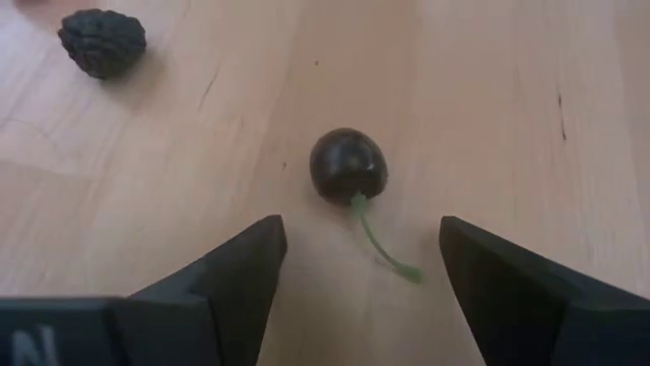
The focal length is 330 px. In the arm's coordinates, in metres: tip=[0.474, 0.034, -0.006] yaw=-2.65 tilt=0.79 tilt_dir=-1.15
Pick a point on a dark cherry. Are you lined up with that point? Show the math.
Dark cherry: at (348, 165)
Going straight down, the gripper lands at: (354, 236)
Error right in the image ≈ -0.004 m
Error up in the image ≈ 0.017 m
Image right, in the arm's axes = (cos(yaw), sin(yaw)) = (cos(-2.65), sin(-2.65)) = (-0.882, -0.472)
Image up, in the arm's axes = (-sin(yaw), cos(yaw)) = (0.472, -0.882)
Move = error right × image right + error up × image up = -0.004 × (-0.882, -0.472) + 0.017 × (0.472, -0.882) = (0.012, -0.013) m
Target = tip + move = (0.474, 0.034) + (0.012, -0.013) = (0.486, 0.021) m
Length of the move = √(0.012² + (-0.013)²) = 0.018 m
Lined up (within 0.02 m)? 0.018 < 0.02, so yes
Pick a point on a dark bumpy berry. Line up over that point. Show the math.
Dark bumpy berry: at (102, 43)
Going straight down, the gripper lands at: (354, 236)
Error right in the image ≈ -0.090 m
Error up in the image ≈ 0.063 m
Image right, in the arm's axes = (cos(yaw), sin(yaw)) = (cos(-2.65), sin(-2.65)) = (-0.882, -0.472)
Image up, in the arm's axes = (-sin(yaw), cos(yaw)) = (0.472, -0.882)
Move = error right × image right + error up × image up = -0.090 × (-0.882, -0.472) + 0.063 × (0.472, -0.882) = (0.109, -0.013) m
Target = tip + move = (0.474, 0.034) + (0.109, -0.013) = (0.583, 0.021) m
Length of the move = √(0.109² + (-0.013)²) = 0.110 m
Lined up before the move (within 0.02 m)? 0.110 ≥ 0.02, so no
